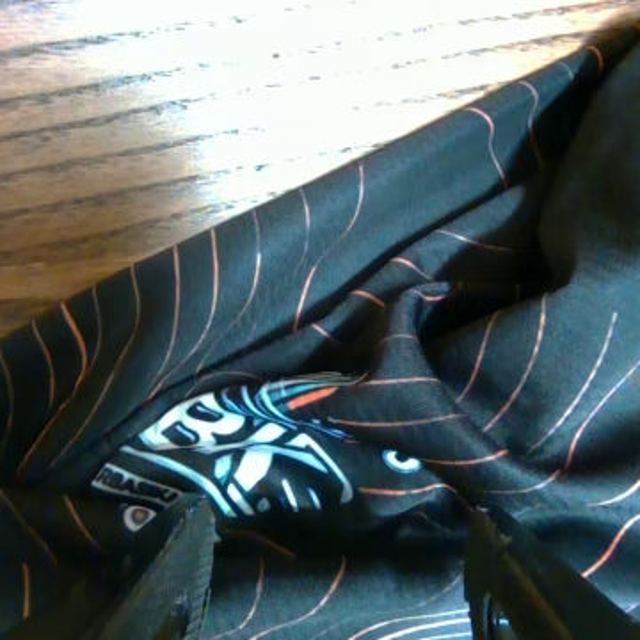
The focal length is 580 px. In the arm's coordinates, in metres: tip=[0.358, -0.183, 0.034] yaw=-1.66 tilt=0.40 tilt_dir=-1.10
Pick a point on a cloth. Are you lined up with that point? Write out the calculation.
Cloth: pixel (532, 274)
Where the gripper would land: (307, 474)
Gap right in the picture: about 0.052 m
Gap up in the picture: about 0.036 m
Picture right, in the arm's axes = (cos(yaw), sin(yaw)) = (cos(-1.66), sin(-1.66)) = (-0.089, -0.996)
Picture up, in the arm's axes = (-sin(yaw), cos(yaw)) = (0.996, -0.089)
Move = gap right * picture right + gap up * picture up = 0.052 * (-0.089, -0.996) + 0.036 * (0.996, -0.089) = (0.031, -0.055) m
Goal = tip + move = (0.358, -0.183) + (0.031, -0.055) = (0.389, -0.238) m
Length of the move = sqrt(0.031^2 + (-0.055)^2) = 0.063 m
Lined up (within 0.02 m)? 0.063 >= 0.02, so no
